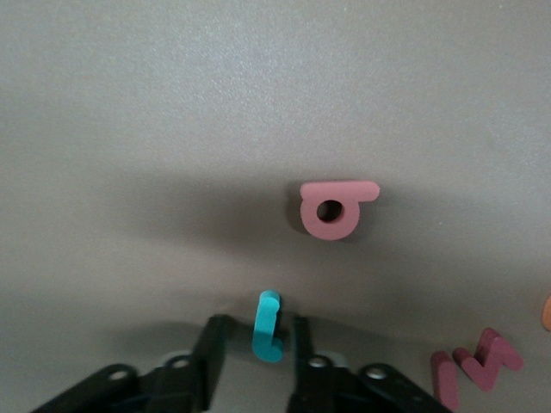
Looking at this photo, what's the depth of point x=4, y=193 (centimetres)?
14.4 centimetres
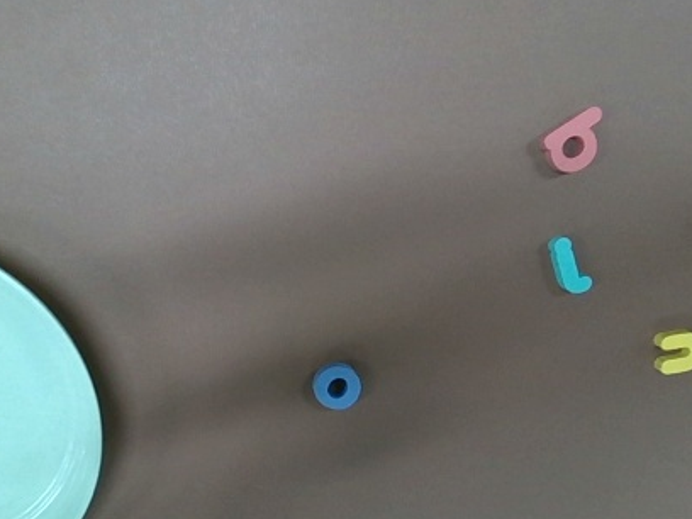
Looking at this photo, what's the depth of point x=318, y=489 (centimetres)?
36.0 centimetres
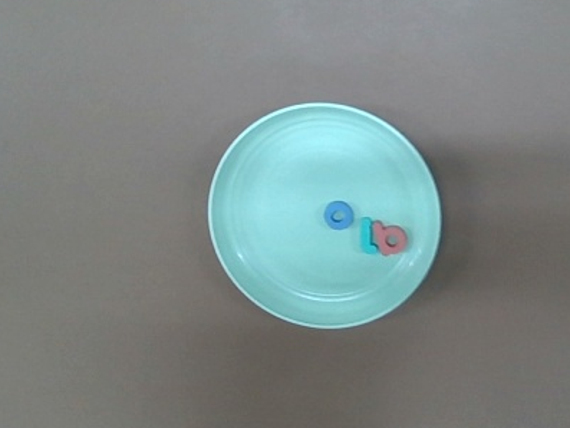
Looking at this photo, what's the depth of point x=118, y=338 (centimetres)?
56.5 centimetres
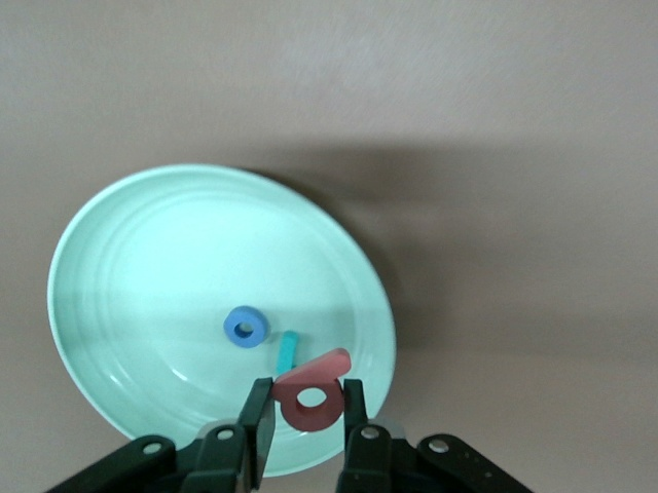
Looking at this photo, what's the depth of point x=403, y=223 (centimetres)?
21.4 centimetres
